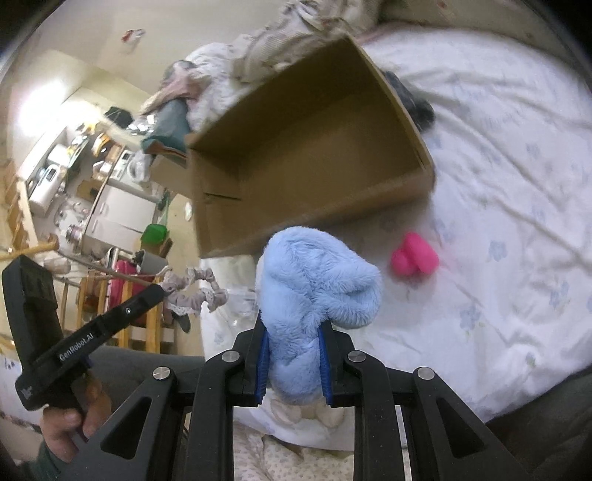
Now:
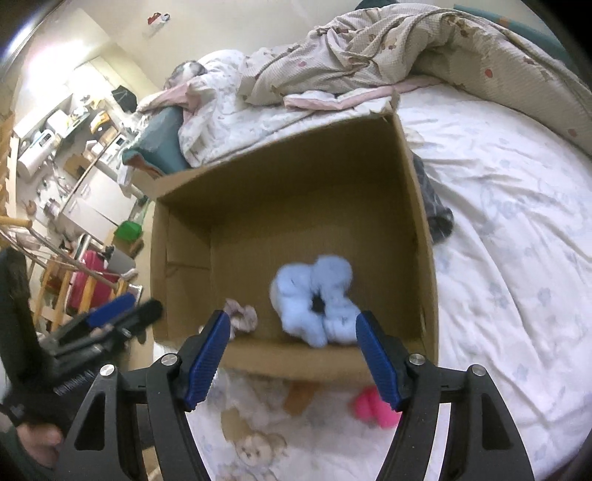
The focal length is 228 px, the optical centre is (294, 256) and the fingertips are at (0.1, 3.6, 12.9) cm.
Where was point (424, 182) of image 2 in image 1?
[398, 86]
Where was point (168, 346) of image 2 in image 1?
[214, 256]
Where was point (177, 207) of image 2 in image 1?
[206, 153]
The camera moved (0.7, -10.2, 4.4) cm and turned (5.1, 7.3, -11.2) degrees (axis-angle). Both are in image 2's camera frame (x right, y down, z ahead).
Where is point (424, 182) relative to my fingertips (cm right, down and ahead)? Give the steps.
Match in image 1: (398, 86)
Lens distortion: too large to triangulate
Estimated depth ~ 22.6 cm
Right of the camera ~ 15.2 cm
Down from the camera ~ -8.7 cm
Offset = (right, down, depth) - fingertips = (15.2, -8.7, 22.6) - (0.1, 3.6, 12.9) = (15.1, -12.3, 9.7) cm
Is that point where the fingertips would close? no
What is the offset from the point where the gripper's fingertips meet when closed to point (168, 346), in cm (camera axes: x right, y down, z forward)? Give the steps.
Match in image 1: (214, 256)
Lens distortion: too large to triangulate
Estimated depth ~ 21.4 cm
Right of the camera ~ -14.1 cm
Down from the camera ~ 10.2 cm
Offset = (right, down, depth) - fingertips = (-14.1, 10.2, 21.4) - (0.1, 3.6, 12.9) = (-14.2, 6.6, 8.5) cm
Is that point where the fingertips would close? no
